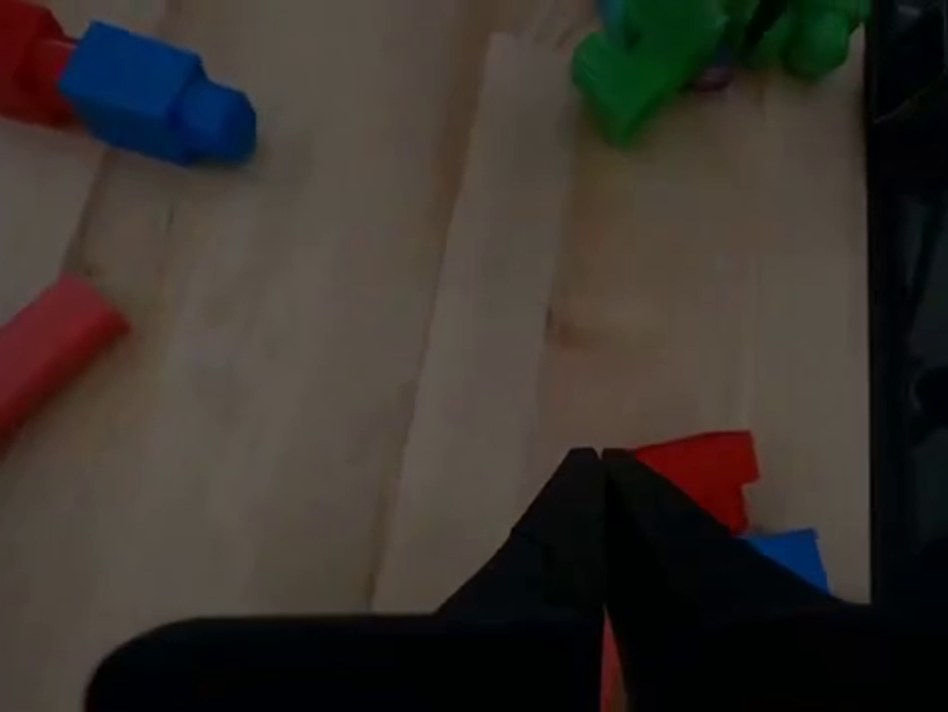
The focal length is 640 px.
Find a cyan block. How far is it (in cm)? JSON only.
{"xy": [141, 96], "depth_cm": 23.0}
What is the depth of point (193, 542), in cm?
22.6
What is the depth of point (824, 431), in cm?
28.3
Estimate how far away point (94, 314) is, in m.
0.23
